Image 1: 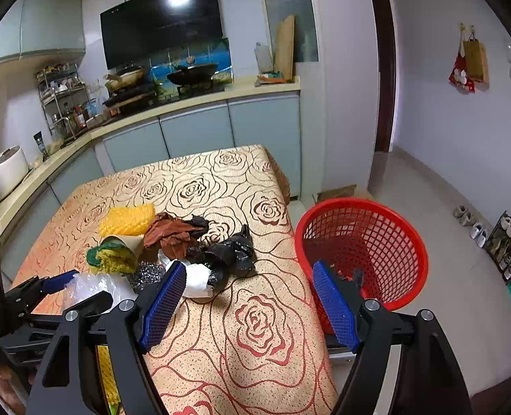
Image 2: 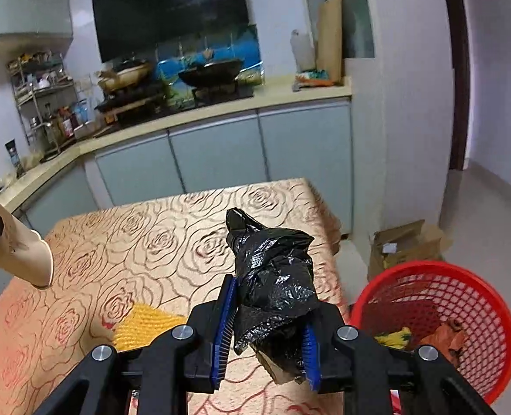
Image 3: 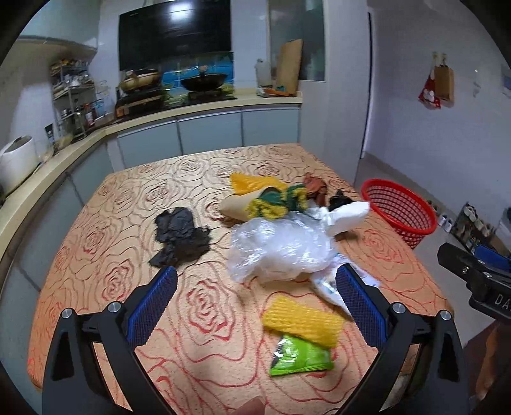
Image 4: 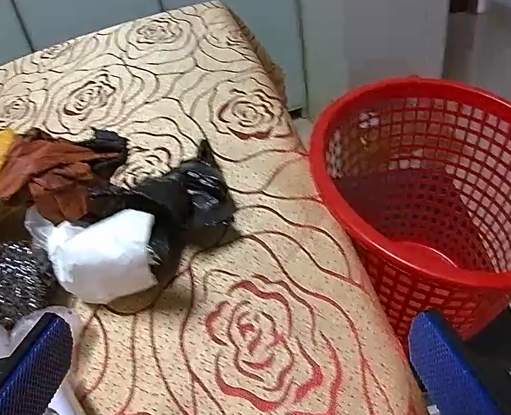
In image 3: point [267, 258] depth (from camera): 17.9 centimeters
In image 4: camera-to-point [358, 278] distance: 20.4 centimeters
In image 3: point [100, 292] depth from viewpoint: 19.7 centimeters
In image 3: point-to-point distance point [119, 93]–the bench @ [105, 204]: 127.5 centimeters
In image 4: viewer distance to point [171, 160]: 28.3 centimeters
